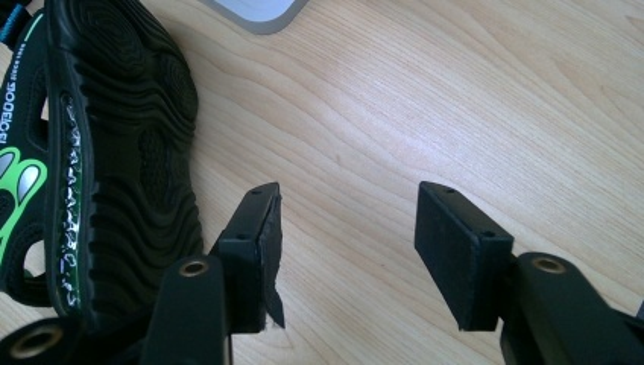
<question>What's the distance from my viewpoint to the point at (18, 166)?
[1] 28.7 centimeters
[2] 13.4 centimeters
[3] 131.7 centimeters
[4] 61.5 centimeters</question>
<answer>[2] 13.4 centimeters</answer>
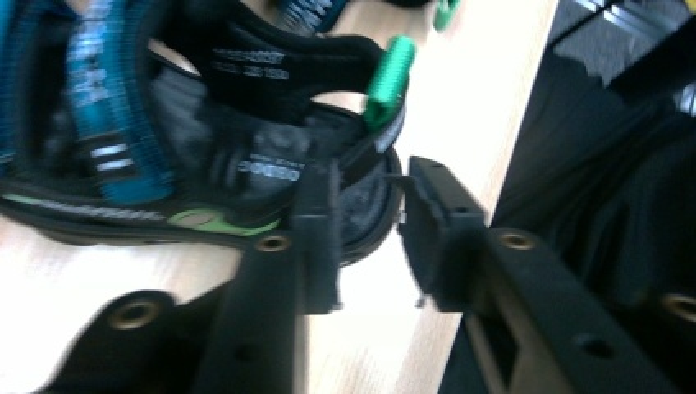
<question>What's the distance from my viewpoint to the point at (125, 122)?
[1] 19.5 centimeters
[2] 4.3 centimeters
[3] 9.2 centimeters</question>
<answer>[3] 9.2 centimeters</answer>
